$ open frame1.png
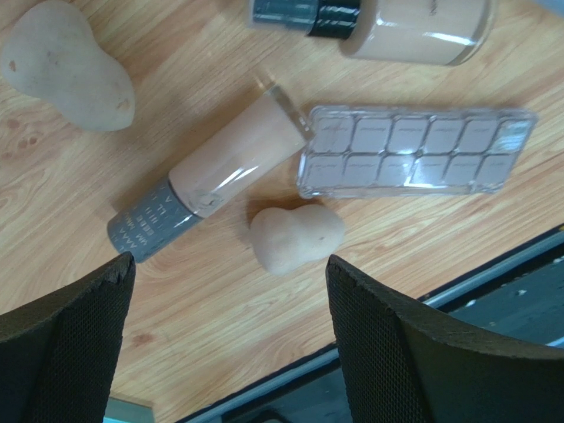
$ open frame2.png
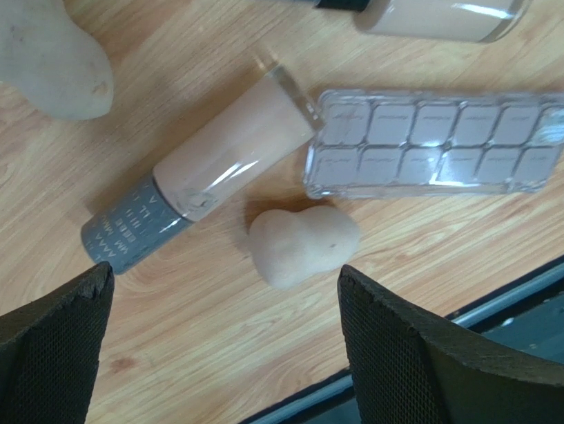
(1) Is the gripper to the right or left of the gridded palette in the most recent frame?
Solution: left
